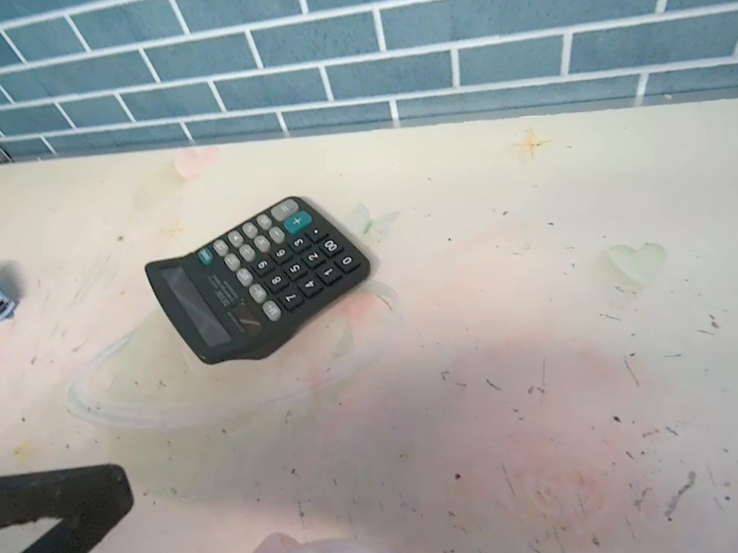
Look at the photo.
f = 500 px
Would you mind estimating how wide the calculator is?
0.147 meters
Report the depth value at the calculator.
0.383 meters
